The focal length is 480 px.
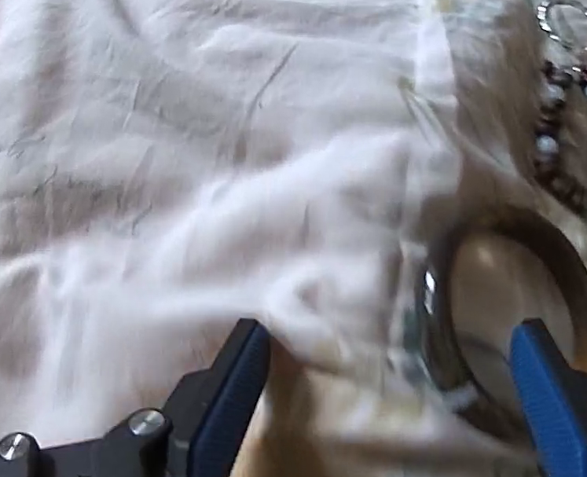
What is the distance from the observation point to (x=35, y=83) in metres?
0.185

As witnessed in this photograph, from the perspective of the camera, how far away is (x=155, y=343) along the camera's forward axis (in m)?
0.143

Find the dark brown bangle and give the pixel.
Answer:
(508, 300)

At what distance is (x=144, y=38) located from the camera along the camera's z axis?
196 mm

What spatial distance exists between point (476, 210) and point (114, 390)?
0.125 metres

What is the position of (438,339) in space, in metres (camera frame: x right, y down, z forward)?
(0.036, 0.026, 0.118)

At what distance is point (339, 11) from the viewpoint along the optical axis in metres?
0.193

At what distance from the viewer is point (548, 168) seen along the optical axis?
166 mm

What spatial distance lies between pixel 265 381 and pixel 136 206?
84mm

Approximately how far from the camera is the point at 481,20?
177mm

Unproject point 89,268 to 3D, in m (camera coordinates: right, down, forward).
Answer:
(-0.070, 0.011, 0.155)

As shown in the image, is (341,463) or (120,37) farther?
(120,37)

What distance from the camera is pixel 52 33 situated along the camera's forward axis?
0.644ft

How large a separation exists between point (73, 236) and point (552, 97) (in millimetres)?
195

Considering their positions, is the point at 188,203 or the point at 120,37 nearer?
the point at 188,203

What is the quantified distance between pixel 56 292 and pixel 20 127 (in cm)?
7.6

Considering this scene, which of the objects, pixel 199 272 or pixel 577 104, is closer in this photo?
pixel 199 272

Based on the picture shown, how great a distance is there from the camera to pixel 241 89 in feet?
0.588
